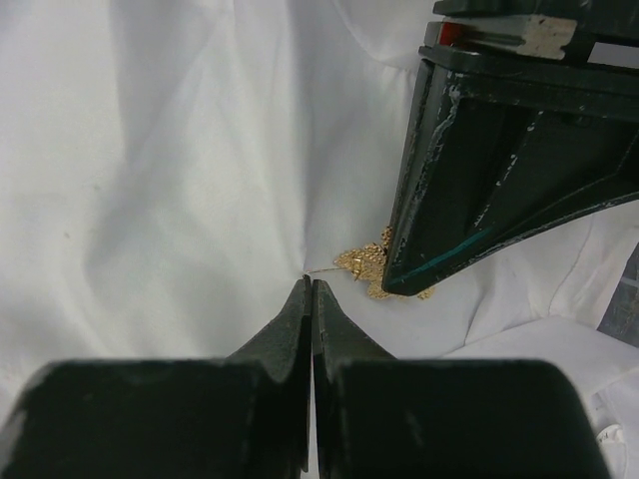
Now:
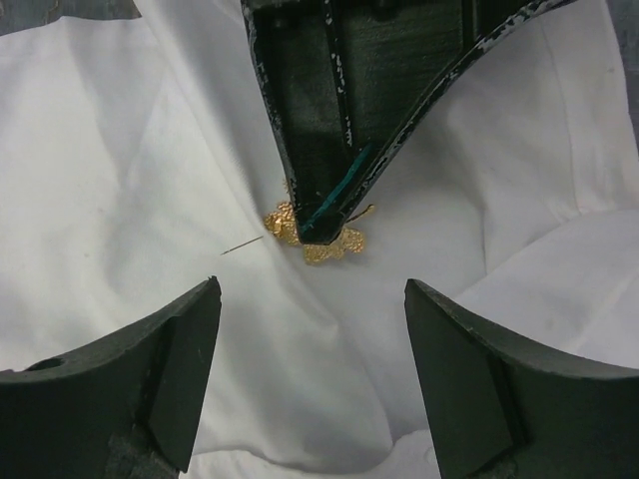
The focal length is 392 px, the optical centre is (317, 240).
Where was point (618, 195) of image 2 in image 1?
[583, 307]
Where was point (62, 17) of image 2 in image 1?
out of view
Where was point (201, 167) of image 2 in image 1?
[227, 170]
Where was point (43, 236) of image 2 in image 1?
[13, 198]
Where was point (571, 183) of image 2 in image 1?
[554, 286]
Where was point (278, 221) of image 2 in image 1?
moved
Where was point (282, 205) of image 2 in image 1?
moved
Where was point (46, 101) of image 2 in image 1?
[53, 26]
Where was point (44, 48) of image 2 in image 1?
out of view
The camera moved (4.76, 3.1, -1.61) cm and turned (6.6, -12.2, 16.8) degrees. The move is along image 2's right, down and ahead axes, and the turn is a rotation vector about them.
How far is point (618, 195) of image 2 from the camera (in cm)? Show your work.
In image 1: (583, 307)
Lens distortion: small
With the camera's turn undone = (583, 307) rotated by (-6.6, 12.2, -16.8) degrees = (752, 260)
Disparity in x = 752 - 618 = 134 px
Pixels from centre = 752 - 317 = 435 px
Depth = (focal length * move right - pixels from centre * move ahead) / disparity = (392 * 4.76 - 435 * (-1.61)) / 134 = (1865.92 - (-700.35)) / 134 = 2566.27 / 134 = 19.2 cm
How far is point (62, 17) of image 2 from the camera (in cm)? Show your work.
In image 1: out of view, so can't triangulate
Depth: about 18.6 cm
